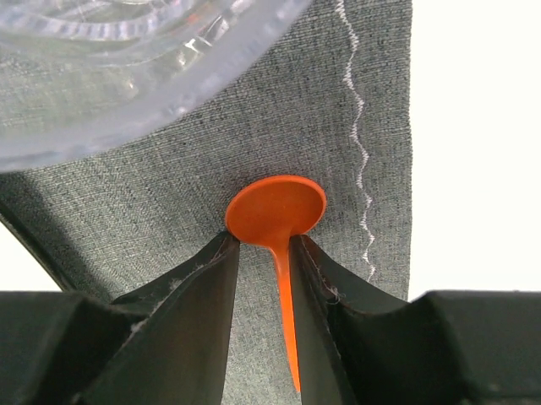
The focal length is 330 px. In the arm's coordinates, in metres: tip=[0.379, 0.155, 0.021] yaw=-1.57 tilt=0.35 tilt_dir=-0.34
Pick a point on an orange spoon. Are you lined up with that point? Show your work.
Orange spoon: at (279, 207)
Spot straight below the gripper: (262, 241)
Offset right in the picture ≈ 0.006 m
Offset up in the picture ≈ 0.018 m
Picture right, in the arm's axes = (cos(yaw), sin(yaw)) = (cos(-1.57), sin(-1.57)) = (0.001, -1.000)
Picture up, in the arm's axes = (-sin(yaw), cos(yaw)) = (1.000, 0.001)
Move = offset right * picture right + offset up * picture up = 0.006 * (0.001, -1.000) + 0.018 * (1.000, 0.001) = (0.018, -0.006) m
New position = tip + move = (0.379, 0.155) + (0.018, -0.006) = (0.397, 0.149) m
Distance to move = sqrt(0.018^2 + (-0.006)^2) = 0.019 m
Lined up (within 0.02 m)? 0.019 < 0.02, so yes
